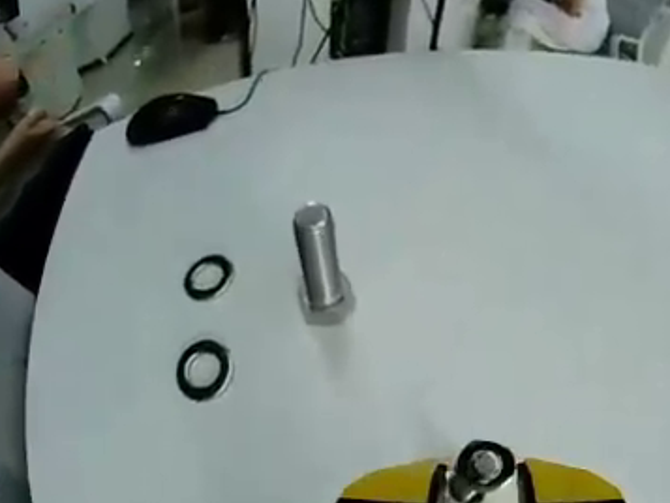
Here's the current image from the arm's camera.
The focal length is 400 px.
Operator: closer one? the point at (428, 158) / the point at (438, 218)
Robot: point at (438, 218)
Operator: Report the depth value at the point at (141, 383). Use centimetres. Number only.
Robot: 20.6
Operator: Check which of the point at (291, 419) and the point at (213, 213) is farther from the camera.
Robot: point at (213, 213)
